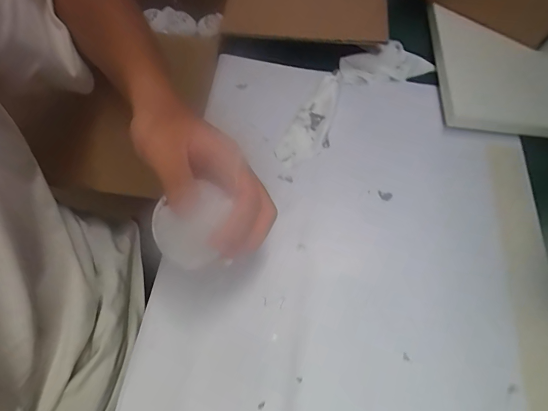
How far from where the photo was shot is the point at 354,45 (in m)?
0.39

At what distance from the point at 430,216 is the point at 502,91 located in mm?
283

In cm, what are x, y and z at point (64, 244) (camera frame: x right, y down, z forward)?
(-21.7, 4.1, 34.2)

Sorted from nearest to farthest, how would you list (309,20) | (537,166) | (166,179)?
(166,179), (537,166), (309,20)

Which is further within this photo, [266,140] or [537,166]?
[537,166]

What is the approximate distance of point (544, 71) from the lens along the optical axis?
0.44 meters

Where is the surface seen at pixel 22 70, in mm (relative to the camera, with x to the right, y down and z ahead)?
(-204, -109, 268)

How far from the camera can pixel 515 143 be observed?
341 mm

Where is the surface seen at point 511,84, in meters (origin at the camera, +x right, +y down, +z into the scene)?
(0.342, -0.175, 0.477)

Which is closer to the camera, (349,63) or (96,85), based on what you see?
(96,85)

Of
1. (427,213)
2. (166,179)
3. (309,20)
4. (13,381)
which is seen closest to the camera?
(166,179)

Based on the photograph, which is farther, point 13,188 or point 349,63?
point 349,63

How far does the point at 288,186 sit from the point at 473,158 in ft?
0.64

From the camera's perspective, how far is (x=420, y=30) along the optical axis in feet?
1.35

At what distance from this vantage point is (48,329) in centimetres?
31.8

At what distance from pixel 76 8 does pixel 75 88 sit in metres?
0.07

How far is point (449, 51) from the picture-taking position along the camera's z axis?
0.46 metres

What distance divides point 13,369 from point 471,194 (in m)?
0.46

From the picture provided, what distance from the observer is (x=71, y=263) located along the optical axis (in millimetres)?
345

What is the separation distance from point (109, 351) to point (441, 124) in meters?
0.43

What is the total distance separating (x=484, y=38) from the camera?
1.351 feet

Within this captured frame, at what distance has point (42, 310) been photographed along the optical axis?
12.49 inches

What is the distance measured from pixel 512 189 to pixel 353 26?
11.94 inches
